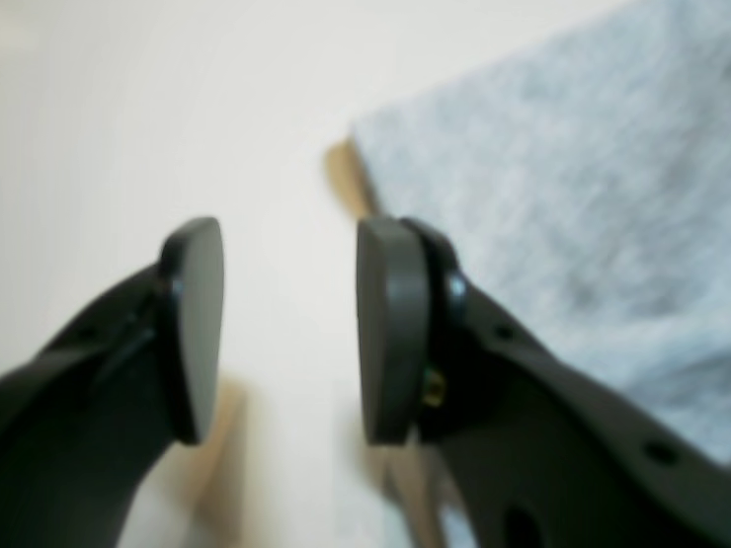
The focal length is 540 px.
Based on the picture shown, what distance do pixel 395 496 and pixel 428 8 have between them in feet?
0.573

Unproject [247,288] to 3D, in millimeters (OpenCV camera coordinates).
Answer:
(-46, 6, 203)

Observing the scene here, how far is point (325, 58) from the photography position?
0.215 meters

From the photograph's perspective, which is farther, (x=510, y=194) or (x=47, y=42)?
(x=47, y=42)

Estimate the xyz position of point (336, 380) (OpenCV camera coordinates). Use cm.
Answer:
(-1.1, 3.7, 18.6)

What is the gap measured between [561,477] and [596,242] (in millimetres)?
116

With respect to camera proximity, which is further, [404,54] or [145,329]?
[404,54]

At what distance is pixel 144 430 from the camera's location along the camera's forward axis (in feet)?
0.287

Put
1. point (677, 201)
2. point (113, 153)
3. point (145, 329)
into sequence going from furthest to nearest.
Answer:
1. point (113, 153)
2. point (677, 201)
3. point (145, 329)

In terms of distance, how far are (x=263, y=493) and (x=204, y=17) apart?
0.206m

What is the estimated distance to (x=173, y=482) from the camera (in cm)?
19.6

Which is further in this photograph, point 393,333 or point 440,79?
point 440,79

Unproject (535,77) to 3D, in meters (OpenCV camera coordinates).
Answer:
(0.056, -0.065, 0.187)

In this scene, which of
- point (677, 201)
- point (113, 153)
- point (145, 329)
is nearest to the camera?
point (145, 329)

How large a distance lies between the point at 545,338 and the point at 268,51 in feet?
0.519

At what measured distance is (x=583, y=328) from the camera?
6.51 inches

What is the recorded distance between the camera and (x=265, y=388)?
0.193 m

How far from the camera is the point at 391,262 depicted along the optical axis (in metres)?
0.092

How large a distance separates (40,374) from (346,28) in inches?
7.44

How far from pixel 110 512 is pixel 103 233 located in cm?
18.0

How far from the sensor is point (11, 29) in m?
0.282

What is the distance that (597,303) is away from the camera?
16.6 centimetres

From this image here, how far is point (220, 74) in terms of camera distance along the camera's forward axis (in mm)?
230
